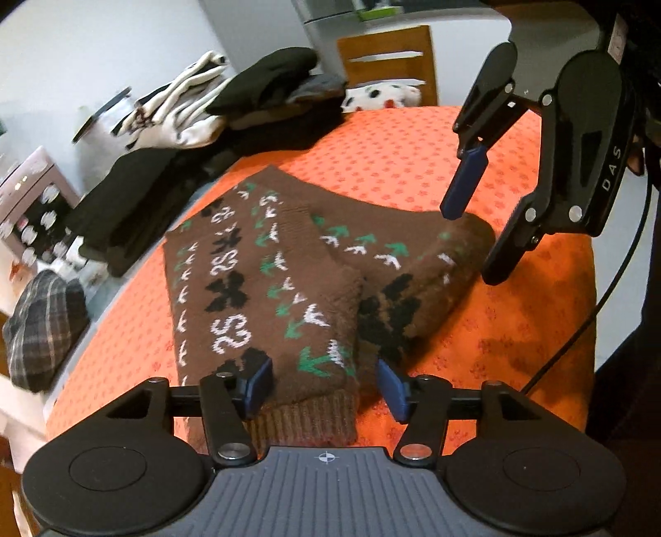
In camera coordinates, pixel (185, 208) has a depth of 52.7 centimeters.
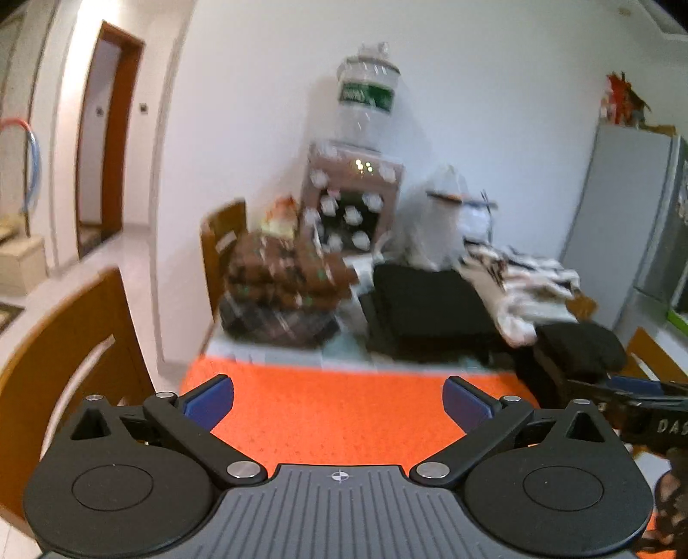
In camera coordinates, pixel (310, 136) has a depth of 99.5 centimeters.
